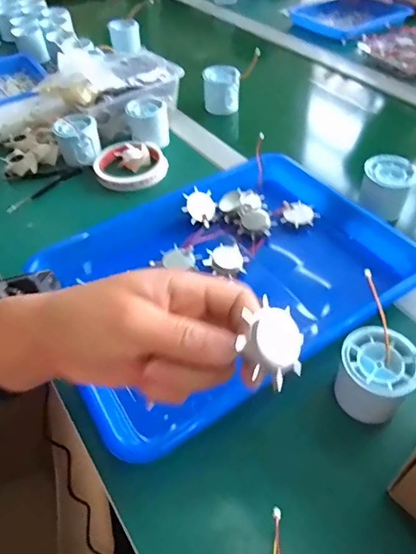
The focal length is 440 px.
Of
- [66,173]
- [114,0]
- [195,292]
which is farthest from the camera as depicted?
[114,0]

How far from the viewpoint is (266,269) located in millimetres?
458

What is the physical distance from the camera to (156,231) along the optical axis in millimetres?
479

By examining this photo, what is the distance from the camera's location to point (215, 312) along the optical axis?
25.0cm

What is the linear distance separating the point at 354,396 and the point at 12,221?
0.46 metres

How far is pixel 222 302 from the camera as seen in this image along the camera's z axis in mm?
249

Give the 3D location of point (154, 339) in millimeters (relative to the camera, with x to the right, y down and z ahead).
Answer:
(-28, 33, 227)

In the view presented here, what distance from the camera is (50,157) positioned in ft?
1.93

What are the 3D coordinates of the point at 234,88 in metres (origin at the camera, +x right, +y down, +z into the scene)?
(0.040, -0.284, 0.657)

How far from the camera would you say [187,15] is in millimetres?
1185

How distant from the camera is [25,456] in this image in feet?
3.17

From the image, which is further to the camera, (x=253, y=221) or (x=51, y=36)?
(x=51, y=36)

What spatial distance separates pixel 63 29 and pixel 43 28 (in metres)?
0.06

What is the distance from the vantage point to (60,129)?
568 mm

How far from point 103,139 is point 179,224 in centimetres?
22.1

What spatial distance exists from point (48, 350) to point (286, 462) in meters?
0.21

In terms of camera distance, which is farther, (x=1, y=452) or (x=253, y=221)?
(x=1, y=452)

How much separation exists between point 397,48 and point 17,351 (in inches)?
31.11

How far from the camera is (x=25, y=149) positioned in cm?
61.4

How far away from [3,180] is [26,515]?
2.512 ft

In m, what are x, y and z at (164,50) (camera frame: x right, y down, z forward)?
(-0.124, -0.651, 1.250)

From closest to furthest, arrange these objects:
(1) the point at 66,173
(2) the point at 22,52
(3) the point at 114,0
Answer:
(1) the point at 66,173 → (2) the point at 22,52 → (3) the point at 114,0

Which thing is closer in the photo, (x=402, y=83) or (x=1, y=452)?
(x=402, y=83)
